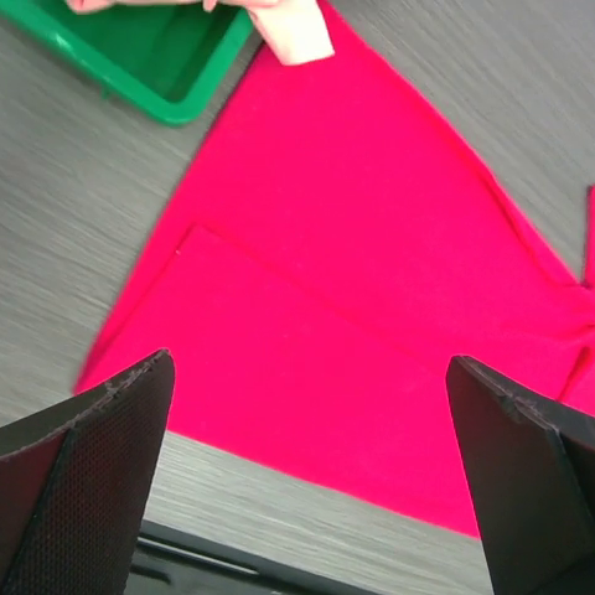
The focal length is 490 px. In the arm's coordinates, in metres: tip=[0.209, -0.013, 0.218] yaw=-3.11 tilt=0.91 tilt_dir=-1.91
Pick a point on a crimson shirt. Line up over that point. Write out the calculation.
Crimson shirt: at (362, 285)
Spot straight below the gripper: (191, 314)
Error right in the image ≈ 0.137 m
Error up in the image ≈ 0.018 m
Image right, in the arm's axes = (cos(yaw), sin(yaw)) = (cos(-3.11), sin(-3.11)) = (-1.000, -0.032)
Image up, in the arm's axes = (-sin(yaw), cos(yaw)) = (0.032, -1.000)
Move = error right × image right + error up × image up = 0.137 × (-1.000, -0.032) + 0.018 × (0.032, -1.000) = (-0.136, -0.022) m
Target = tip + move = (0.209, -0.013) + (-0.136, -0.022) = (0.073, -0.035) m
Length of the move = √((-0.136)² + (-0.022)²) = 0.138 m
Lined up before moving (within 0.02 m)? 0.138 ≥ 0.02, so no
